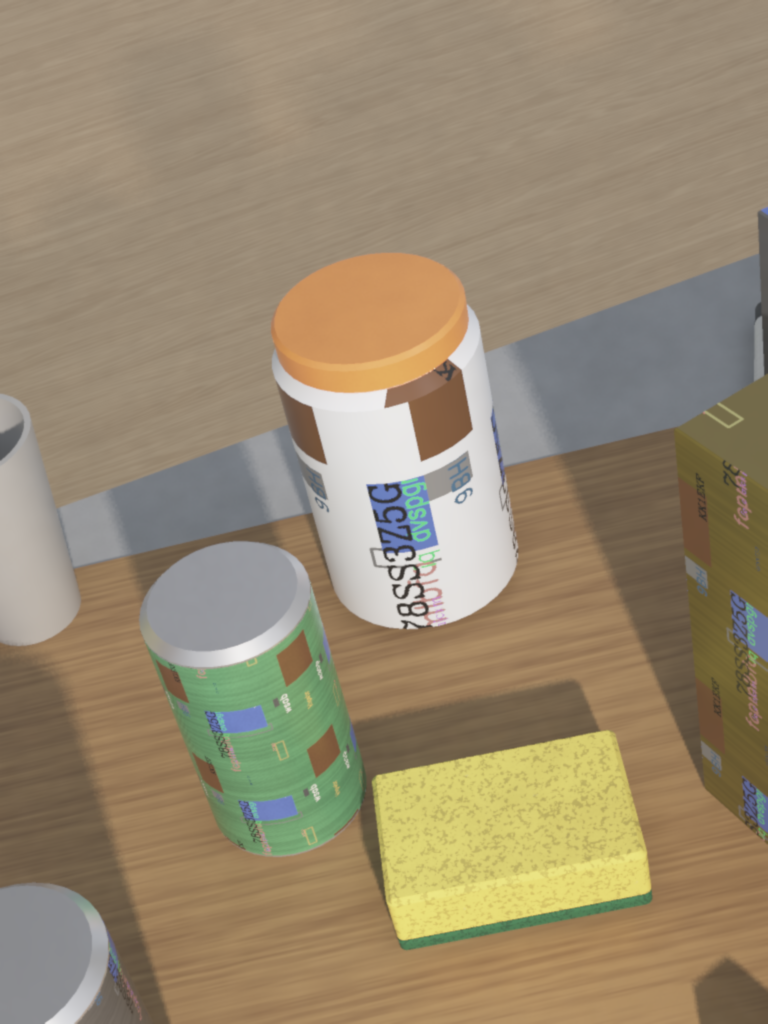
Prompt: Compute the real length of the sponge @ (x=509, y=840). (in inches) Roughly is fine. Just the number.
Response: 4

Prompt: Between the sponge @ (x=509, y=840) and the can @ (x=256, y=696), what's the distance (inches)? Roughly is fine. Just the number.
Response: 4

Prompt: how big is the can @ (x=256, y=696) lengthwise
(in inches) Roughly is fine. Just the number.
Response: 5

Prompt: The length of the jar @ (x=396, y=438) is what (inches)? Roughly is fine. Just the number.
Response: 7

